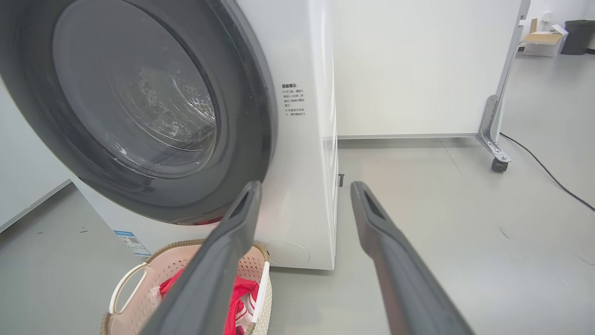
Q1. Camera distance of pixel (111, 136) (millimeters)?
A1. Approximately 400 millimeters.

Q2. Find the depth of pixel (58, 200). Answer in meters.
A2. Approximately 0.925 meters.

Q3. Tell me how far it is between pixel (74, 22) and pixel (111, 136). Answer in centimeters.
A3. Approximately 18.1 centimeters.

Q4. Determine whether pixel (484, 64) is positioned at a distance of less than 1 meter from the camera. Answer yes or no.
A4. Yes.

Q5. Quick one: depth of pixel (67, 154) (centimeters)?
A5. Approximately 37.7 centimeters.

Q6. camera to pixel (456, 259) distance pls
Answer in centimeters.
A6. Approximately 49.5 centimeters.

